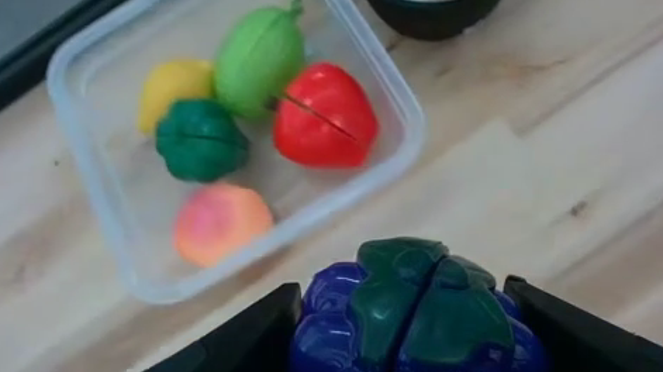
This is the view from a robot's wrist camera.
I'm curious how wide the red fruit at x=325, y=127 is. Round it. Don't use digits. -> Five centimetres.
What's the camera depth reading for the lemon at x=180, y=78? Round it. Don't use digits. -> Twenty-eight centimetres.
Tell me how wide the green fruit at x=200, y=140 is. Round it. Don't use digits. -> Four centimetres.
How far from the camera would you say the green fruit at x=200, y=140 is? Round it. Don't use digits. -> Twenty-five centimetres.
